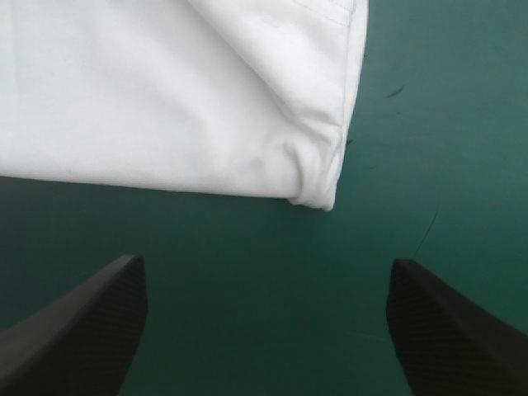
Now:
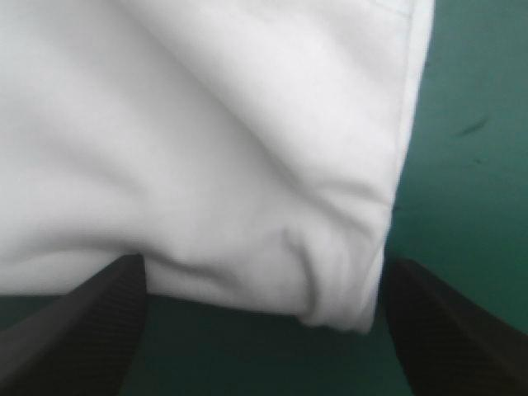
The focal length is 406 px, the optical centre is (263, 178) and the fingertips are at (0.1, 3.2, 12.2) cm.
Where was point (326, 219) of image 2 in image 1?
[305, 134]
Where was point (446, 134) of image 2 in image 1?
[378, 96]
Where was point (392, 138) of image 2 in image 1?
[340, 89]
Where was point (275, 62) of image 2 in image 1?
[278, 46]
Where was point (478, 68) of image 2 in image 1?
[396, 58]
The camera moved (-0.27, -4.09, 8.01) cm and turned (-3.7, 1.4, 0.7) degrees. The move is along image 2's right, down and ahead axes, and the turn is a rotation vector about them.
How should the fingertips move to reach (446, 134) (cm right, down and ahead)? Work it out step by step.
Same point in image 1: (378, 96)
Lens distortion: small
Without the rotation = (378, 96) rotated by (3.7, -1.4, -0.7) degrees = (368, 68)
Disparity in x = 368 - 446 = -78 px
Pixels from centre = 368 - 263 = 105 px
Depth = (focal length * move right - pixels from centre * move ahead) / disparity = (406 * (-0.27) - 105 * 8.01) / (-78) = (-109.62 - 841.05) / (-78) = -950.67 / (-78) = 12.2 cm
Right of the camera = (x - centre x) * depth / focal length = (446 - 263) * 12.2 / 406 = 5.5 cm
Down from the camera = (y - centre y) * depth / focal length = (134 - 178) * 12.2 / 406 = -1.3 cm
From the fingertips = (right, down, depth) - fingertips = (5.5, -1.3, 12.2) - (0.1, 3.2, 12.2) = (5.4, -4.5, 0.0) cm
Between the fingers? no
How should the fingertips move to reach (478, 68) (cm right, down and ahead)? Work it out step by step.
Same point in image 1: (396, 58)
Lens distortion: small
Without the rotation = (396, 58) rotated by (3.7, -1.4, -0.7) degrees = (386, 28)
Disparity in x = 386 - 478 = -92 px
Pixels from centre = 386 - 263 = 123 px
Depth = (focal length * move right - pixels from centre * move ahead) / disparity = (406 * (-0.27) - 123 * 8.01) / (-92) = (-109.62 - 985.23) / (-92) = -1094.85 / (-92) = 11.9 cm
Right of the camera = (x - centre x) * depth / focal length = (478 - 263) * 11.9 / 406 = 6.3 cm
Down from the camera = (y - centre y) * depth / focal length = (68 - 178) * 11.9 / 406 = -3.2 cm
From the fingertips = (right, down, depth) - fingertips = (6.3, -3.2, 11.9) - (0.1, 3.2, 12.2) = (6.2, -6.4, -0.3) cm
Between the fingers? no
